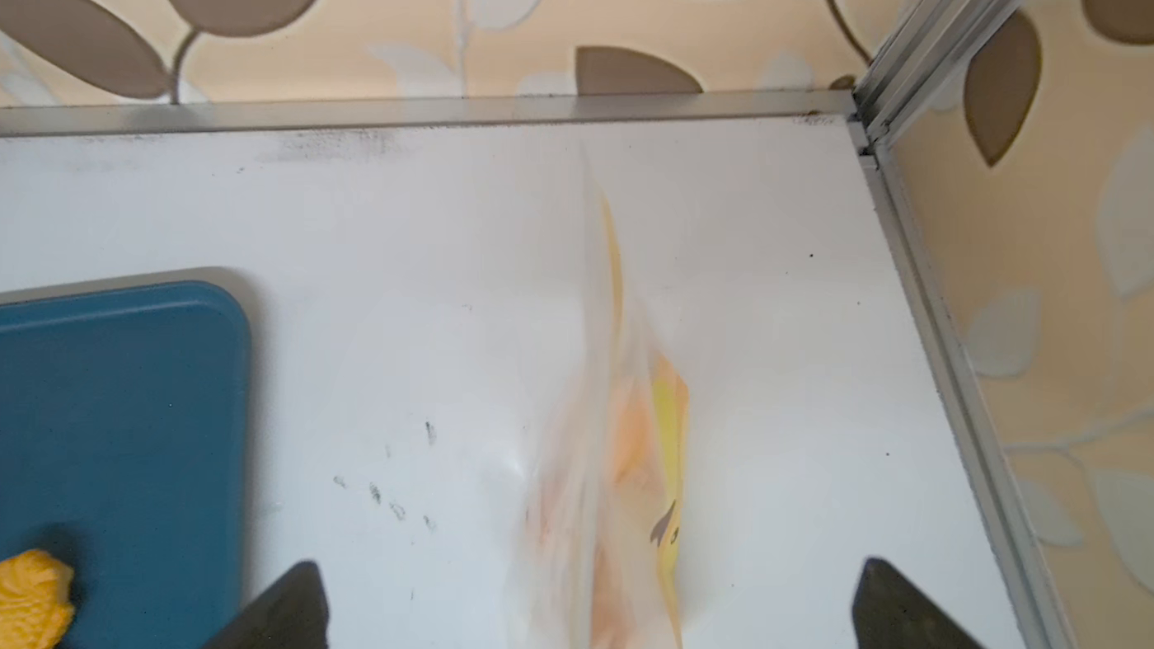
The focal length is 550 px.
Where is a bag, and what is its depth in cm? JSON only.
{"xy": [598, 635], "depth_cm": 26.5}
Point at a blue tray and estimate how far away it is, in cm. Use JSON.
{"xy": [82, 402], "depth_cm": 28.2}
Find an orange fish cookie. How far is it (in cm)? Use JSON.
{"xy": [16, 614], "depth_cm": 23.2}
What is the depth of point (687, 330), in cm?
33.0
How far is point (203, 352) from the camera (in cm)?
29.7
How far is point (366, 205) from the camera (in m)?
0.346
